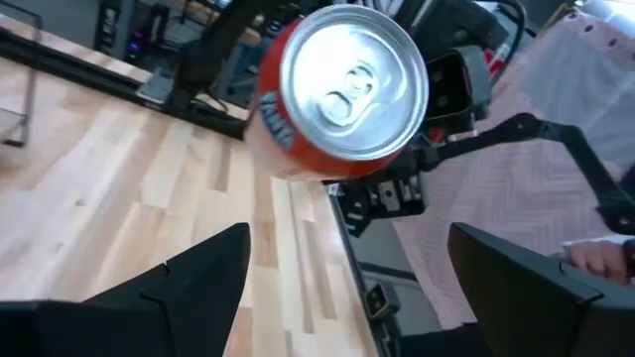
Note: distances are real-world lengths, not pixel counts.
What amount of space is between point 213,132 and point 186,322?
0.70 meters

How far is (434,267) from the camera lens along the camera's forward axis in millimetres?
2139

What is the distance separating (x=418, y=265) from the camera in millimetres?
2226

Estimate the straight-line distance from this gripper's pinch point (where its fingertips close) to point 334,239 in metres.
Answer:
0.52

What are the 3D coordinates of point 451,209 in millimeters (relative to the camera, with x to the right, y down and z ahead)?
(867, 191, 2114)

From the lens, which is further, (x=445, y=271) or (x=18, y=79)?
(x=445, y=271)

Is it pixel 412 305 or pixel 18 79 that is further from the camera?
pixel 412 305

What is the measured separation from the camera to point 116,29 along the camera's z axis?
1.86 metres

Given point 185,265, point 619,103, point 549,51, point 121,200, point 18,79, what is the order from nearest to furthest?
1. point 185,265
2. point 121,200
3. point 18,79
4. point 619,103
5. point 549,51

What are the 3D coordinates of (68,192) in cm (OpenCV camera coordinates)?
(-32.6, 1.6, 41.2)

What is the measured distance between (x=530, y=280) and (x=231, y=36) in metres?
0.60

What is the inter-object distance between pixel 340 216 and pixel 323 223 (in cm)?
6.3

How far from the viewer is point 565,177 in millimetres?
1565

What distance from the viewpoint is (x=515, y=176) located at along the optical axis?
1.79 m

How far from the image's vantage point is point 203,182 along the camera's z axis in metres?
0.56

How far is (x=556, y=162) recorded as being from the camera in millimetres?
1615

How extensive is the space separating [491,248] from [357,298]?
0.47 m

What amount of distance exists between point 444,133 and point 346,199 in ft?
2.15

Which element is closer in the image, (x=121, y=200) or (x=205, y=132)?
(x=121, y=200)

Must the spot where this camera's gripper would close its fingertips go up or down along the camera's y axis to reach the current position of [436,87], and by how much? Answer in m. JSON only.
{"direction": "up", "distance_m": 0.094}

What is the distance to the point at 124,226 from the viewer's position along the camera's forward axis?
413 millimetres

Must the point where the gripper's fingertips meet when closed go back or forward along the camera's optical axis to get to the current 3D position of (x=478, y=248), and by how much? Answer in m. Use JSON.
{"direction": "back", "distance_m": 0.020}

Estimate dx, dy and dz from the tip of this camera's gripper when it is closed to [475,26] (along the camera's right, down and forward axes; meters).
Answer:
(0.127, -0.155, 0.171)

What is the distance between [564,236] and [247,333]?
5.549ft

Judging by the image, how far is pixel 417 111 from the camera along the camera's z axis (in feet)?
0.49

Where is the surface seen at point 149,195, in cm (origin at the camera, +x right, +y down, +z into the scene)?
(-25.4, 2.2, 47.5)

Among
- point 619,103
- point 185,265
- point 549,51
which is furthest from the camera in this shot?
point 549,51
